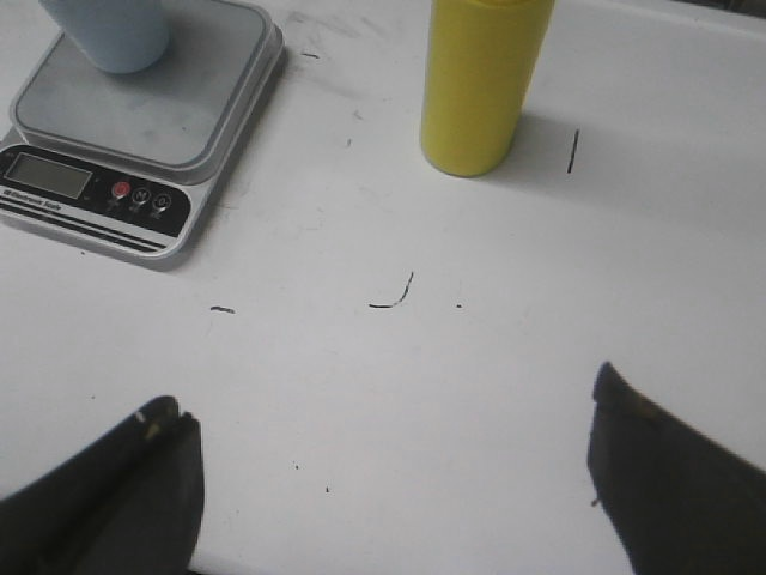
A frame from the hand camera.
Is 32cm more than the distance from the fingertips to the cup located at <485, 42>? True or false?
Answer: True
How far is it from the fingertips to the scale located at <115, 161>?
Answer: Around 33.5cm, I'd say.
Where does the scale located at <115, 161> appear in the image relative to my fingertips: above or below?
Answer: In the image, the scale located at <115, 161> is above the fingertips.
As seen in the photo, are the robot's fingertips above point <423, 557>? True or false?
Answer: True.
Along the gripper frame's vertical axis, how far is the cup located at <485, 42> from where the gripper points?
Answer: Move the gripper 7.5cm up.
